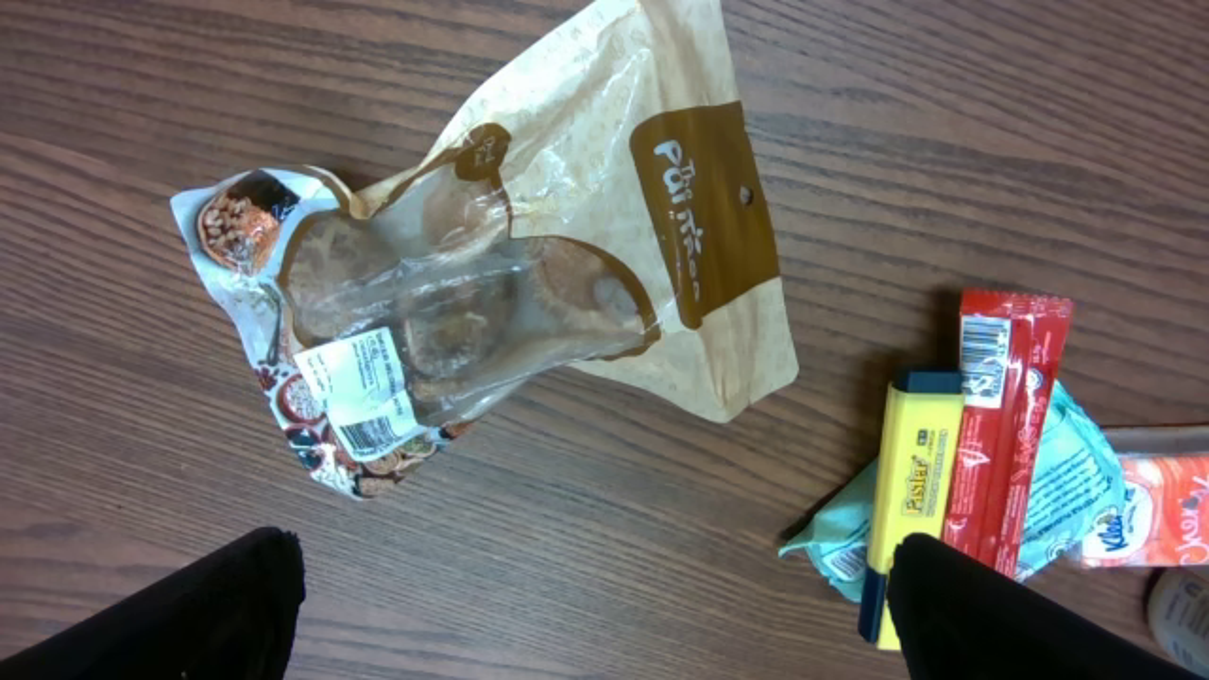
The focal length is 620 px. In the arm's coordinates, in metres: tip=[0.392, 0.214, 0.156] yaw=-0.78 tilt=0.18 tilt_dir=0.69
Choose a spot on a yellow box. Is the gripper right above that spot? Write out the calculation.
Yellow box: pixel (922, 495)
Spot straight below the gripper: (594, 346)
Offset right in the picture ~ 0.122 m
Offset up in the picture ~ -0.055 m
Picture right, in the arm's axes = (cos(yaw), sin(yaw)) = (cos(-0.78), sin(-0.78)) = (0.711, -0.703)
Picture up, in the arm's axes = (-sin(yaw), cos(yaw)) = (0.703, 0.711)
Move = offset right * picture right + offset up * picture up = 0.122 * (0.711, -0.703) + (-0.055) * (0.703, 0.711) = (0.048, -0.125) m
New position = tip + move = (0.392, 0.214) + (0.048, -0.125) = (0.440, 0.089) m
Length of the move = sqrt(0.048**2 + (-0.125)**2) = 0.134 m
Lined up (within 0.02 m)? 0.134 >= 0.02, so no
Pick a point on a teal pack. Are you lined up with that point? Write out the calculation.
Teal pack: pixel (1068, 495)
Spot straight below the gripper: (594, 346)
Offset right in the picture ~ 0.177 m
Offset up in the picture ~ -0.055 m
Picture right, in the arm's axes = (cos(yaw), sin(yaw)) = (cos(-0.78), sin(-0.78)) = (0.711, -0.703)
Picture up, in the arm's axes = (-sin(yaw), cos(yaw)) = (0.703, 0.711)
Move = offset right * picture right + offset up * picture up = 0.177 * (0.711, -0.703) + (-0.055) * (0.703, 0.711) = (0.087, -0.164) m
New position = tip + move = (0.392, 0.214) + (0.087, -0.164) = (0.479, 0.050) m
Length of the move = sqrt(0.087**2 + (-0.164)**2) = 0.186 m
Lined up (within 0.02 m)? 0.186 >= 0.02, so no
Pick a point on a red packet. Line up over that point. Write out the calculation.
Red packet: pixel (1000, 435)
Spot straight below the gripper: (594, 346)
Offset right in the picture ~ 0.147 m
Offset up in the picture ~ -0.032 m
Picture right, in the arm's axes = (cos(yaw), sin(yaw)) = (cos(-0.78), sin(-0.78)) = (0.711, -0.703)
Picture up, in the arm's axes = (-sin(yaw), cos(yaw)) = (0.703, 0.711)
Move = offset right * picture right + offset up * picture up = 0.147 * (0.711, -0.703) + (-0.032) * (0.703, 0.711) = (0.082, -0.126) m
New position = tip + move = (0.392, 0.214) + (0.082, -0.126) = (0.474, 0.088) m
Length of the move = sqrt(0.082**2 + (-0.126)**2) = 0.150 m
Lined up to begin with (within 0.02 m)? 0.150 >= 0.02, so no
